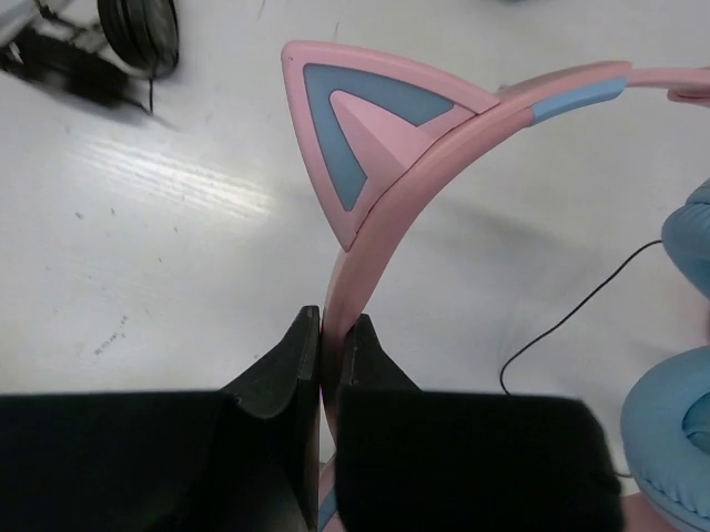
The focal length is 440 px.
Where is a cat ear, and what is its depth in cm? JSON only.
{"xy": [371, 110], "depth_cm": 11.0}
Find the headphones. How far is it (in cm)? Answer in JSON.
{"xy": [388, 126], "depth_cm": 11.2}
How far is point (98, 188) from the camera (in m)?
0.35
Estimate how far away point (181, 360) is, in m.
0.38
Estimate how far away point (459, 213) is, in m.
0.42
